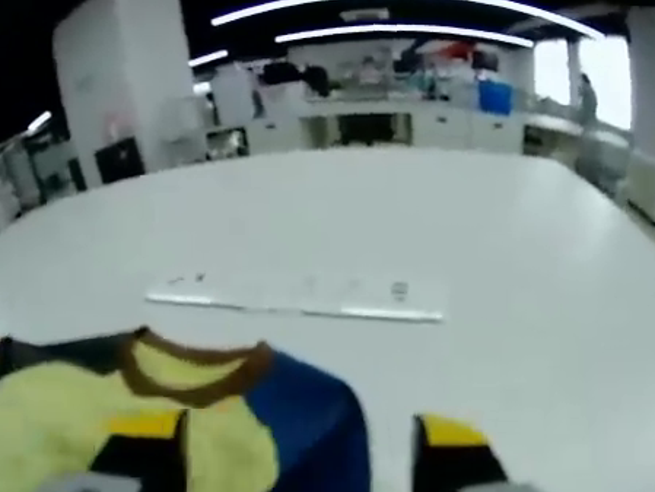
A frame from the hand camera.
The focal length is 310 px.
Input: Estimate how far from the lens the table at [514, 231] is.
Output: 0.35 m
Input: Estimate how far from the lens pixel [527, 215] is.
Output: 0.38 m
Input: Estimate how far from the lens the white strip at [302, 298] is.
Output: 0.27 m
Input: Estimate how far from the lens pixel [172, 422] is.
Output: 0.08 m
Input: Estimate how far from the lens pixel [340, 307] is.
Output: 0.26 m
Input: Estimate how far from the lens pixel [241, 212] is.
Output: 0.47 m
